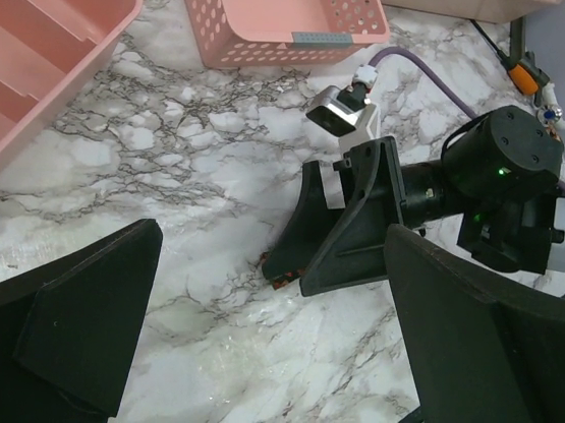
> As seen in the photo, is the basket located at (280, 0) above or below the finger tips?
above
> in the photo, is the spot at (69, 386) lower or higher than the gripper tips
lower
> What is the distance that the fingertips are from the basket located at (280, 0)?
roughly 0.417 metres
